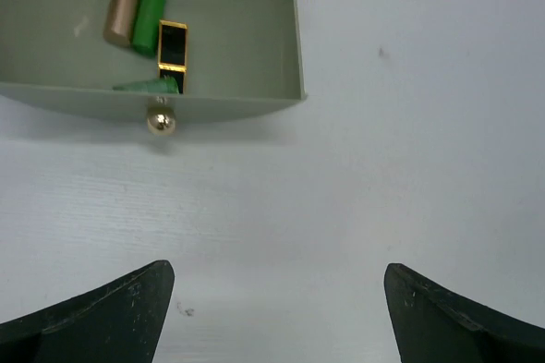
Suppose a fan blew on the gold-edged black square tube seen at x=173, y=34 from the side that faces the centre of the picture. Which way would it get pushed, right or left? left
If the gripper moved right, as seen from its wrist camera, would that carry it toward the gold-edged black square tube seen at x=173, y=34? no
